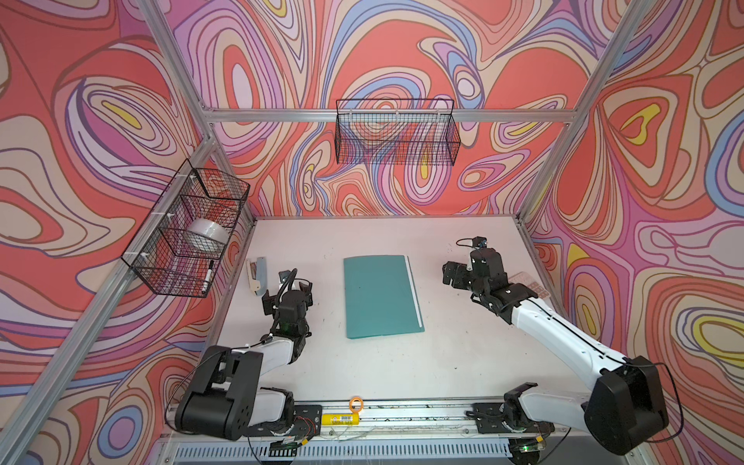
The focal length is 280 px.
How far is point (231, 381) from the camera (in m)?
0.481
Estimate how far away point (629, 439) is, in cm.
40.6
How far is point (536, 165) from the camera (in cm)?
110.2
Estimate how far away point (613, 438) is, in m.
0.418
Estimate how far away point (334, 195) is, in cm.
119.3
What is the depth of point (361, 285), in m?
1.009
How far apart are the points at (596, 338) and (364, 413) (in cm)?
73.1
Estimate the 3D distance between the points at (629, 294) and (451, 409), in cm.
56.0
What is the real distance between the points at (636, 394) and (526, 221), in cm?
93.4
